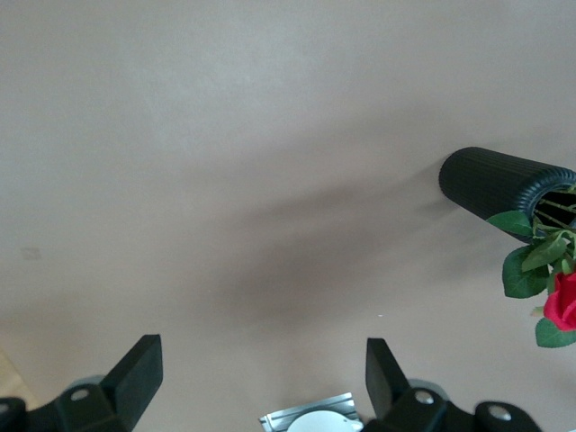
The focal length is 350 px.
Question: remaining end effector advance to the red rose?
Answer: 0.141 meters

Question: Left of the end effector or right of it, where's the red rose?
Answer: right

